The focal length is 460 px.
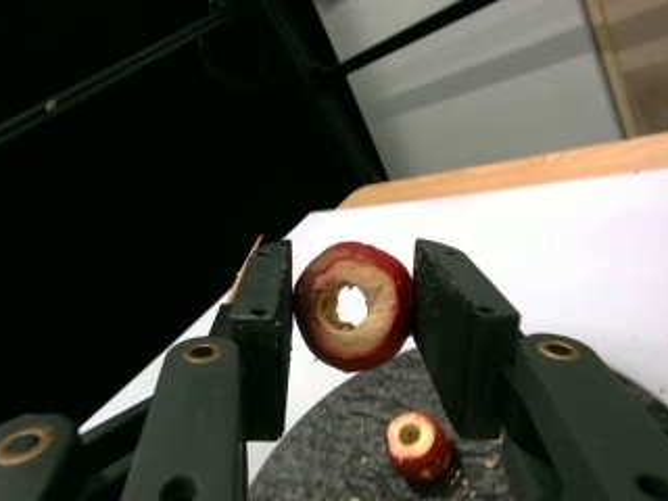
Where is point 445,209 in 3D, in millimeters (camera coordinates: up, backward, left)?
(40, -454, -110)

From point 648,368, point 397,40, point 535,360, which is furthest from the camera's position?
point 397,40

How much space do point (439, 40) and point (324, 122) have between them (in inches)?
17.50

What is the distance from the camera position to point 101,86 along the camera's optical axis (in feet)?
3.88

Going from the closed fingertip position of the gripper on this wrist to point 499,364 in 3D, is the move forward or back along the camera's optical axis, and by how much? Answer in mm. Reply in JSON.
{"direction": "back", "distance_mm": 39}

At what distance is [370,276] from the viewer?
0.303 ft

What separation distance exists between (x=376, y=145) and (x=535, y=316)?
1619 millimetres

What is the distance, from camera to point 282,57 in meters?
1.44

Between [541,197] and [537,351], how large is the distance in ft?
1.14

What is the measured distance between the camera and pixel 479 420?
77mm

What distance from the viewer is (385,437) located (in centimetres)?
22.0

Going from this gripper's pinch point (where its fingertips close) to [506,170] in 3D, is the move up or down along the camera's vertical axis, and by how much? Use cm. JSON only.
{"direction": "up", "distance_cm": 9.2}

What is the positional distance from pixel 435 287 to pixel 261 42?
1.58 meters

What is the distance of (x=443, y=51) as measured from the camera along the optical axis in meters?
1.47

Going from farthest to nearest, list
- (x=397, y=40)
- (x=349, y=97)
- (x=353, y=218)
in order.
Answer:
(x=349, y=97), (x=397, y=40), (x=353, y=218)

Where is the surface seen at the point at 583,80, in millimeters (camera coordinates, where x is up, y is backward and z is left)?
(474, -1284, -694)

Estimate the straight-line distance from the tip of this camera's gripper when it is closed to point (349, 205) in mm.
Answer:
537

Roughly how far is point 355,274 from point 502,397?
0.04m

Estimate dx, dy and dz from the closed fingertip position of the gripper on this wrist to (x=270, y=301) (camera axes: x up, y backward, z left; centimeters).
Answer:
(-0.2, 3.5, 1.5)

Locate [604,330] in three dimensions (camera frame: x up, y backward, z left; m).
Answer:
(-0.042, -0.241, -0.141)

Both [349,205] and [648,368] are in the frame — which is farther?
[349,205]

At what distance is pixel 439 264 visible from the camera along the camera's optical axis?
0.09 metres

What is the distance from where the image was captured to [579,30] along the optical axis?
1.23 m

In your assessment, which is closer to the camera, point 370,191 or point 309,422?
point 309,422

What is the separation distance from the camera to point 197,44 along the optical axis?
138.5 cm

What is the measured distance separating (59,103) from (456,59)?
116.3cm

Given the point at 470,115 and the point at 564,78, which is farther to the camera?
the point at 470,115
